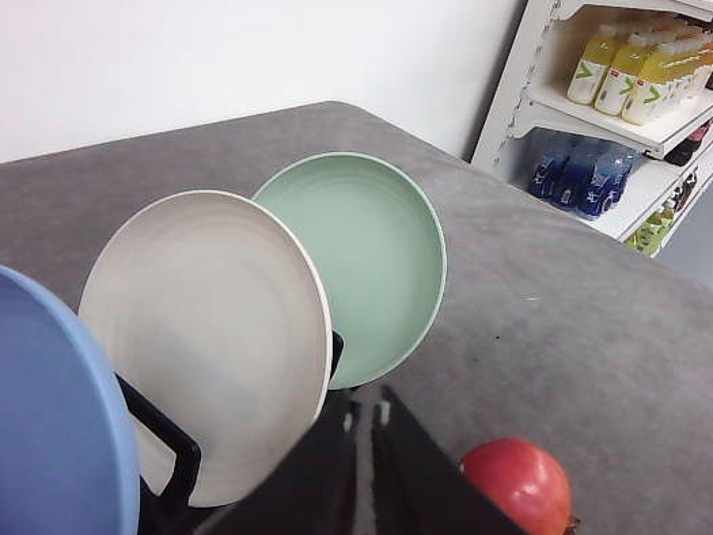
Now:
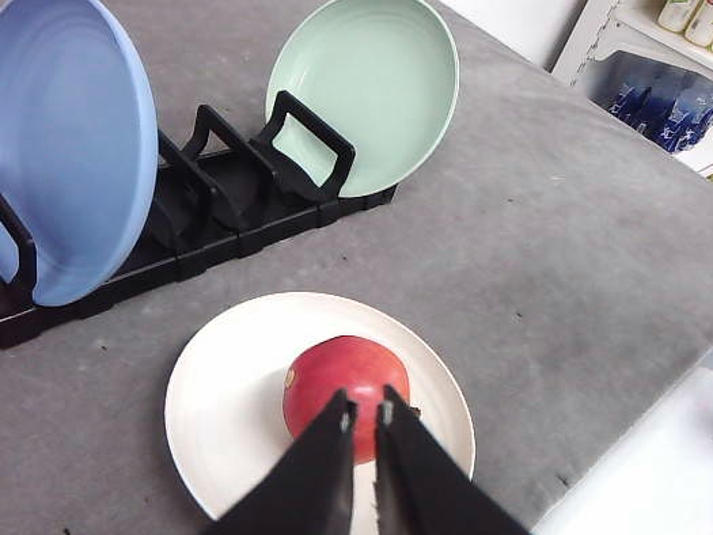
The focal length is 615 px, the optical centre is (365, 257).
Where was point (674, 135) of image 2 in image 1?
[599, 198]
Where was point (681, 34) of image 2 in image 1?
[590, 105]
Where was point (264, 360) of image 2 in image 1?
out of view
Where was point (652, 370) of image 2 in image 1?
[699, 527]
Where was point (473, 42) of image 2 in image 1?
[410, 153]
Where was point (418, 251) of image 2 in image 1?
hidden
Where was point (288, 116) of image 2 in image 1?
hidden
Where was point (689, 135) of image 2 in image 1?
[611, 195]
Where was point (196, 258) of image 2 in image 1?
[178, 524]
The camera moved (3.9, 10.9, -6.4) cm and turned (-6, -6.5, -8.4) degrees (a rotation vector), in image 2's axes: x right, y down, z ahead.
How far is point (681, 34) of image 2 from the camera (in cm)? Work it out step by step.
Same point in image 1: (590, 105)
Lens distortion: small
Corrected for the turn = (590, 105) rotated by (6, 6.5, 8.4) degrees = (708, 68)
Parallax in y = 68 − 34 = 34 px
Pixels from centre = 68 − 257 = -189 px
Depth = (focal length × move down − pixels from centre × move ahead) / parallax = (615 × 10.9 − (-189) × (-6.4)) / 34 = (6703.5 − 1209.6) / 34 = 5493.9 / 34 = 161.6 cm
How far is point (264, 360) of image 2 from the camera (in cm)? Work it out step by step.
Same point in image 1: out of view, so can't triangulate
Estimated depth ≈ 44.0 cm
